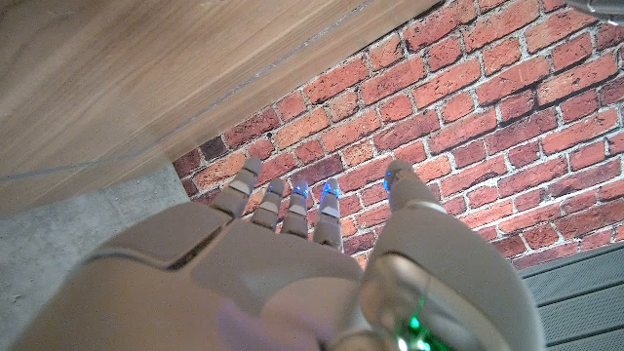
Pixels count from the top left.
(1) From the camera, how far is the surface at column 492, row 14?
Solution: 21.4 inches
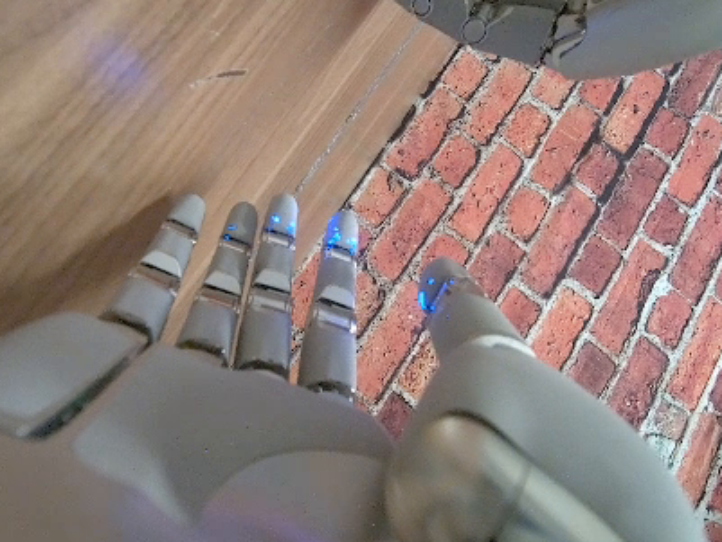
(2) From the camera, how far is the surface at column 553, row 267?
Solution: 27.3 inches
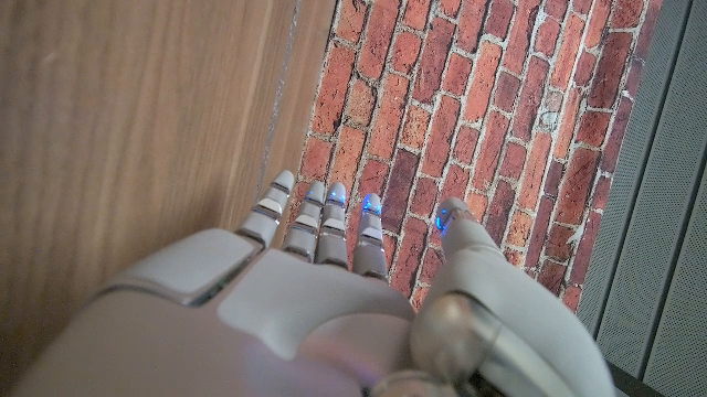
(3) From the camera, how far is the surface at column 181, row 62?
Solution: 5.0 inches
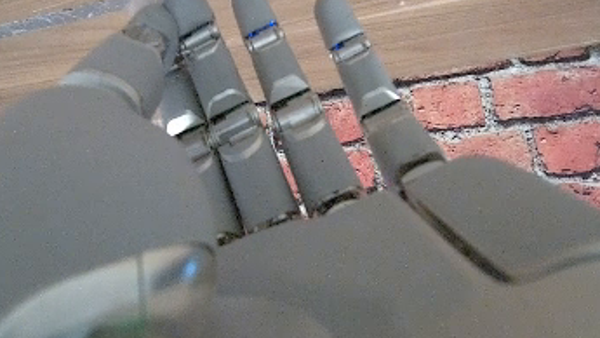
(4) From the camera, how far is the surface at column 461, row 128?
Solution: 21.5 inches
